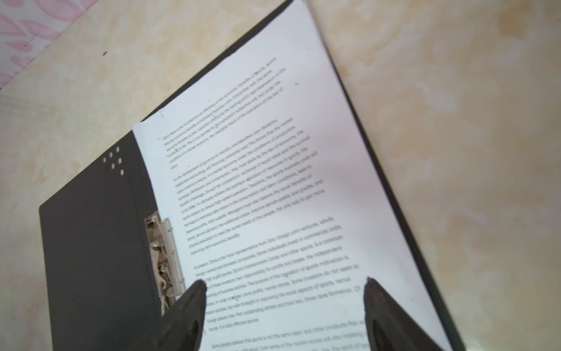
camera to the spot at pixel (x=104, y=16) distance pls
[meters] 0.303 m.
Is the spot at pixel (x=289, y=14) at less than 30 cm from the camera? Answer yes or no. Yes.
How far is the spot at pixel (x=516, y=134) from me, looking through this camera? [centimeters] 11.5 cm.
